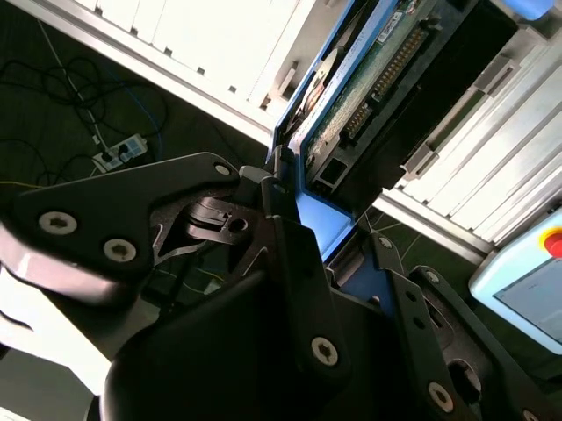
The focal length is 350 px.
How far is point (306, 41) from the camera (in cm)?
35.4
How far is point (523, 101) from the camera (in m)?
0.372
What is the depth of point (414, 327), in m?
0.087
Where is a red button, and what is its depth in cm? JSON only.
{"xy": [553, 243], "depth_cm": 40.3}
